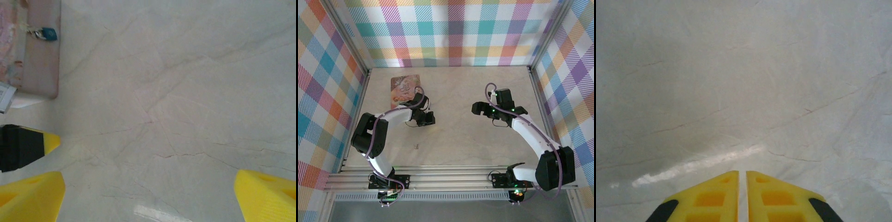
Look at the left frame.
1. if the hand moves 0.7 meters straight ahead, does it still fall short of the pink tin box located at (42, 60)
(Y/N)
N
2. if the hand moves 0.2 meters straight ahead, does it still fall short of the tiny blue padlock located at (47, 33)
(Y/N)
Y
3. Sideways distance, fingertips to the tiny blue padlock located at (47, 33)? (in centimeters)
Left by 20.4 centimeters
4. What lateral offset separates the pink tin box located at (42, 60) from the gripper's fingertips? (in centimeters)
Left by 21.0 centimeters
